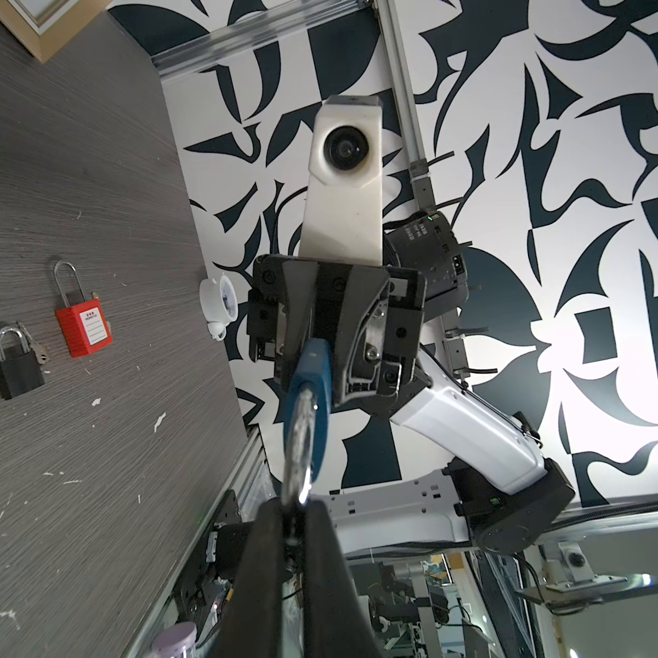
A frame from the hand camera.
Input: Should the end effector go left or right so it's aligned with the red padlock at <88, 332>? Tell me briefly.
Output: Left, no doubt.
Input: whats the distance gripper tips -> the black padlock at <18, 375>
Answer in a sentence.
Output: I'd put it at 11.1 inches.
Input: With 4 inches more along my pointing direction, would I still be short of the red padlock at <88, 332>?
Output: Yes.
